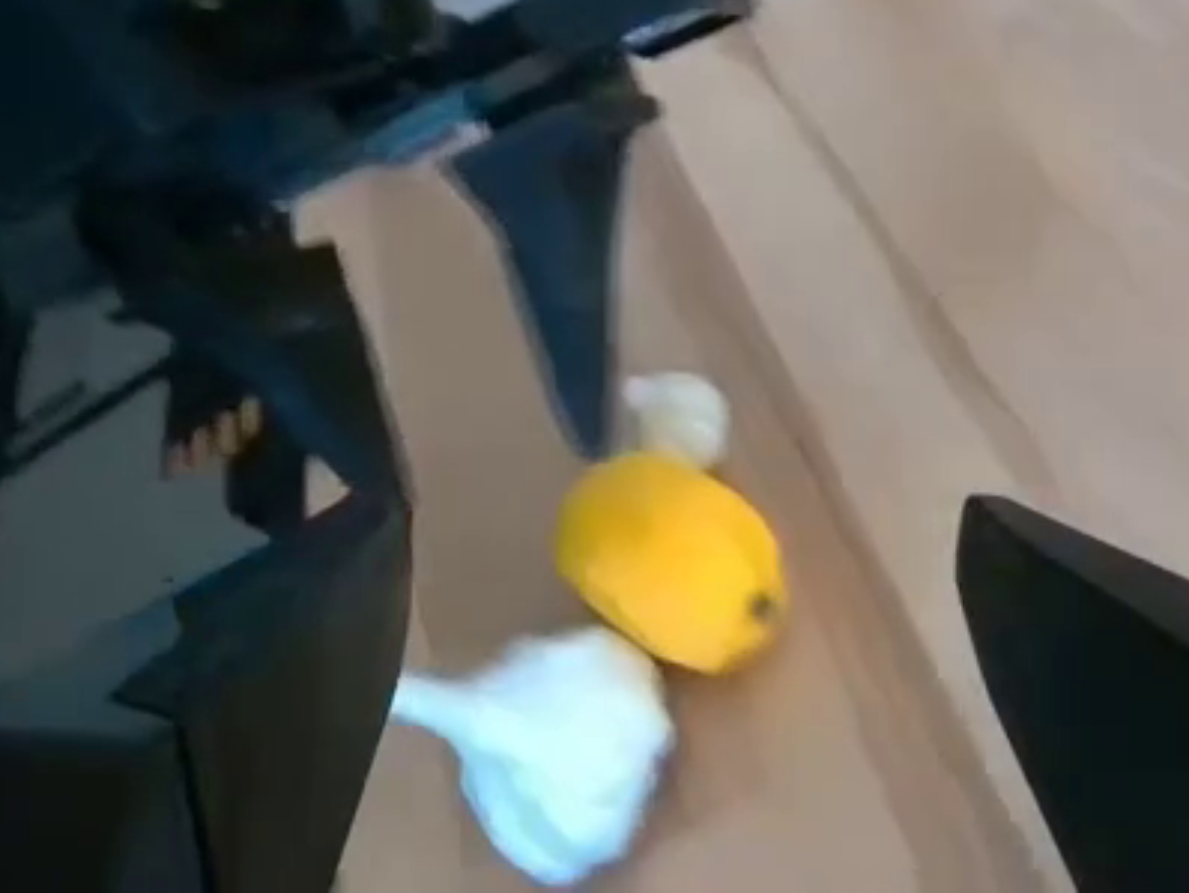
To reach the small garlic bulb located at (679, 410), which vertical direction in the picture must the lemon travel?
up

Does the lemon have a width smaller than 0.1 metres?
yes

